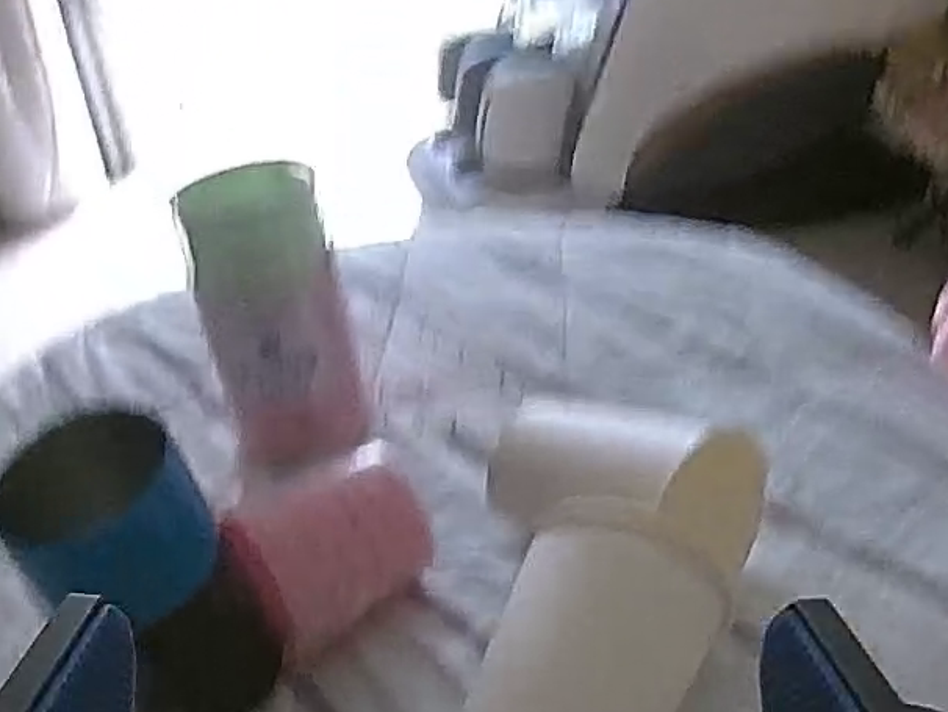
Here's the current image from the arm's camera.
Q: How much jaw opening does the green lid require?
A: 5.5 cm
Q: From where this photo was taken, how far away is the pink cup?
A: 32.3 cm
Q: how far away is the green lid from the camera in this shot
A: 38.3 cm
Q: Any idea how far the pink cup at [324, 550] is from the green lid at [255, 232]?
A: 13.5 cm
